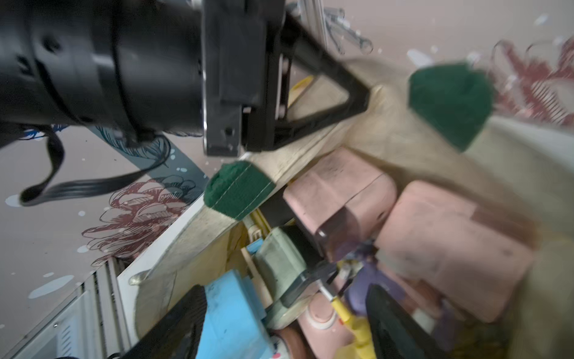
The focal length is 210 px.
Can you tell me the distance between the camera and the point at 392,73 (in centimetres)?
13.0

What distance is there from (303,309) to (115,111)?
0.738 ft

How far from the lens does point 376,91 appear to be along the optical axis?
0.145 m

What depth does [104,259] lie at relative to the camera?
474mm

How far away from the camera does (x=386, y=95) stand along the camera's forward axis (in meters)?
0.148

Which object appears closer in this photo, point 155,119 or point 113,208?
point 155,119

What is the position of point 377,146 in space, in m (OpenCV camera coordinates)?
(0.089, -0.030, 0.202)

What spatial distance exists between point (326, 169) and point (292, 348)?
0.560 feet

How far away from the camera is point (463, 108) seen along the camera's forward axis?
92mm

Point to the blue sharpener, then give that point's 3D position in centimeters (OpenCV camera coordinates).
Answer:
(232,314), at (-4.2, 9.8, 16.1)

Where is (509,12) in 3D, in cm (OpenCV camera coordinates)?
(34.0, -23.8, 31.1)

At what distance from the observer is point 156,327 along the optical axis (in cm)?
6.9

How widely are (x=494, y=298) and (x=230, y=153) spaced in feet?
0.570

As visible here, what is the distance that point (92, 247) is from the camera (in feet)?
1.472

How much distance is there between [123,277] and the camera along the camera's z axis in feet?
1.441

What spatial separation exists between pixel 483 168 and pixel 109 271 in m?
0.645

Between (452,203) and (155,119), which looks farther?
(452,203)

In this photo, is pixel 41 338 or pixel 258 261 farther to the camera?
pixel 41 338
